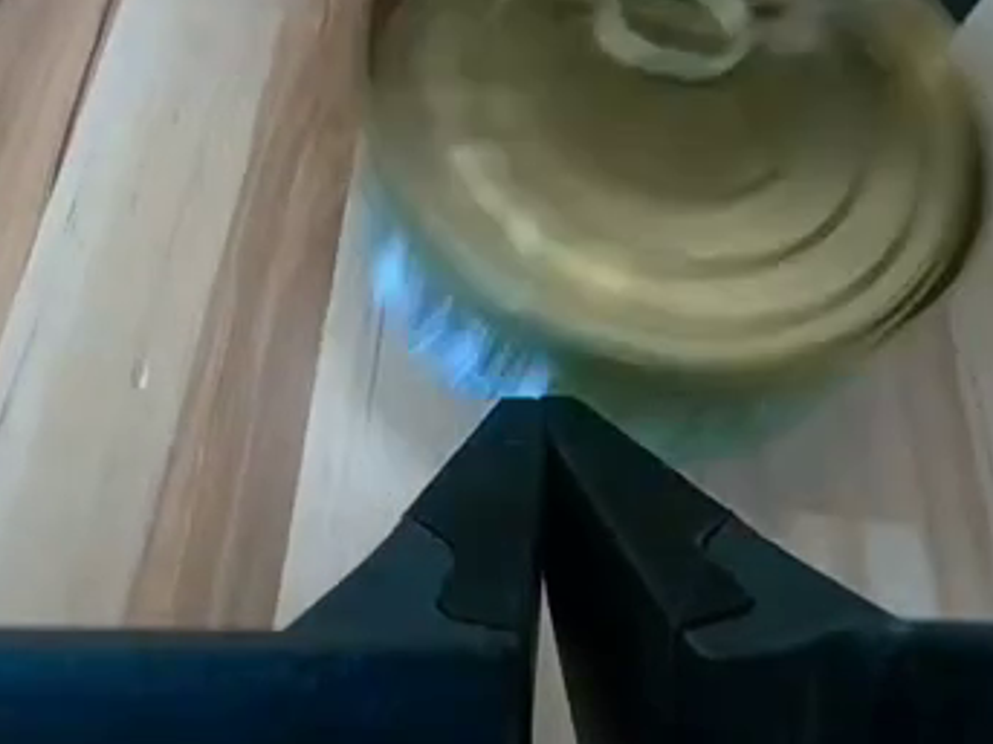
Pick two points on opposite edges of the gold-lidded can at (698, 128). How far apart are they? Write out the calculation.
True size: about 7.3 cm
Endpoints: (366, 128), (977, 128)
Apparent size = 977 - 366 = 611 px
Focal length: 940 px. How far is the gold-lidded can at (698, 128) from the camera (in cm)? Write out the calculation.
Distance = focal length * true size / apparent size = 940 * 7.3 / 611 = 11.2 cm
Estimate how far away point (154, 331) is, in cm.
13.3
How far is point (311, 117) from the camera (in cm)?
15.4
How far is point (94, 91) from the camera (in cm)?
15.1
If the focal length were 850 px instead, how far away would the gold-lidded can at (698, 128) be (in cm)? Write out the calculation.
Distance = focal length * true size / apparent size = 850 * 7.3 / 611 = 10.2 cm
